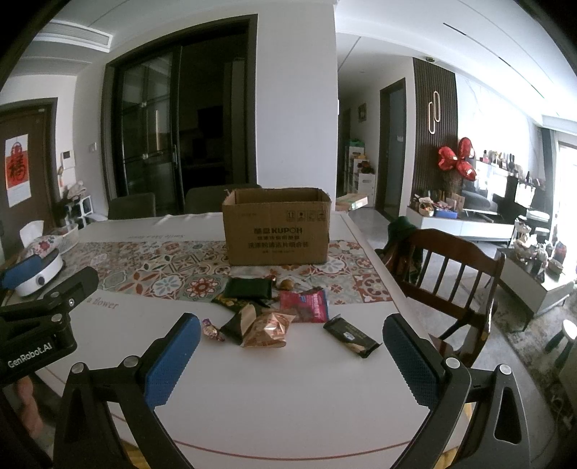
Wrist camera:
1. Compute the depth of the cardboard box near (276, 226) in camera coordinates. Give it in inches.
around 19 in
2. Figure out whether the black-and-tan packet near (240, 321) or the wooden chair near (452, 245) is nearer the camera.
the black-and-tan packet
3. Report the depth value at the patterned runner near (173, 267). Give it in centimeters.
around 51 cm
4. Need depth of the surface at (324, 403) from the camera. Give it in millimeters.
around 218 mm
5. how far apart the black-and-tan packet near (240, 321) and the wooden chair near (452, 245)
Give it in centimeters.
around 57 cm
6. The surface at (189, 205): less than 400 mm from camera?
no
